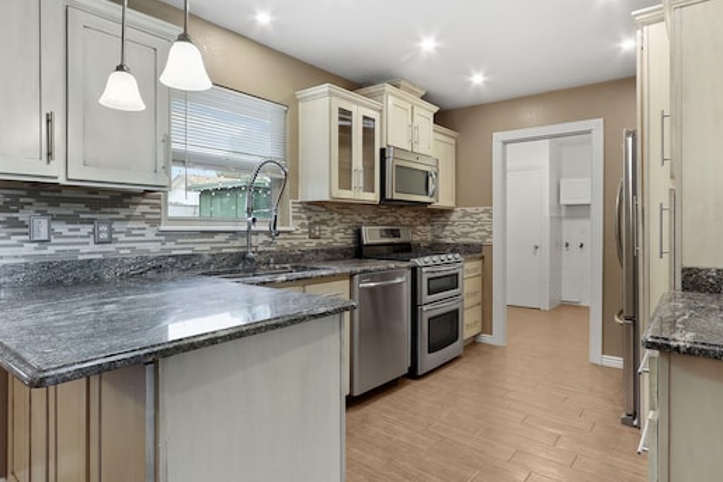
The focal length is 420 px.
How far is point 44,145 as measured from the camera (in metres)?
1.76

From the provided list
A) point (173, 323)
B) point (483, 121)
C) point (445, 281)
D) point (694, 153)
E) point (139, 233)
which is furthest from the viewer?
point (483, 121)

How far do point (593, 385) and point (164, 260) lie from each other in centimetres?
303

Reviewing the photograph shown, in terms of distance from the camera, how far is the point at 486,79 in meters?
3.52

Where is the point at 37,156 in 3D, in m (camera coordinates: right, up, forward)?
(-1.30, 0.34, 1.75)

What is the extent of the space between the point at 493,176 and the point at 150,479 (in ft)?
12.6

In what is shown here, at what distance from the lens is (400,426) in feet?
8.28

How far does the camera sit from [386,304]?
3004 millimetres

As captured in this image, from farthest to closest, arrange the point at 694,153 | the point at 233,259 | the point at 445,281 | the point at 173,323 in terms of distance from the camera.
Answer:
1. the point at 445,281
2. the point at 233,259
3. the point at 694,153
4. the point at 173,323

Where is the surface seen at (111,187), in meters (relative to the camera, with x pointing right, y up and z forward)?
(-1.15, 0.25, 2.00)

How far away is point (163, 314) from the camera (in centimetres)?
125

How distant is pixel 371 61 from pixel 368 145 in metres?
0.65

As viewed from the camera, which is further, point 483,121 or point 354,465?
point 483,121

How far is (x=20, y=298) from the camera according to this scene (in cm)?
157

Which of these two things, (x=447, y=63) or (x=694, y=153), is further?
(x=447, y=63)

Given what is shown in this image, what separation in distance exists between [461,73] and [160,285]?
2.80m

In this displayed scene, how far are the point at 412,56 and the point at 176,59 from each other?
211 cm

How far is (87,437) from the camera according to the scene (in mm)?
1189

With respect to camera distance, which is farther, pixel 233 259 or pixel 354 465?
pixel 233 259

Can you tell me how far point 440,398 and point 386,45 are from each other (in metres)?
2.50

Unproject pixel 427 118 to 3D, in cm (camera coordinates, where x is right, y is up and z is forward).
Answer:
(63, 116, 389)

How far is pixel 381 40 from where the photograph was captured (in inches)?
112

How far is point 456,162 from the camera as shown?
4421 millimetres
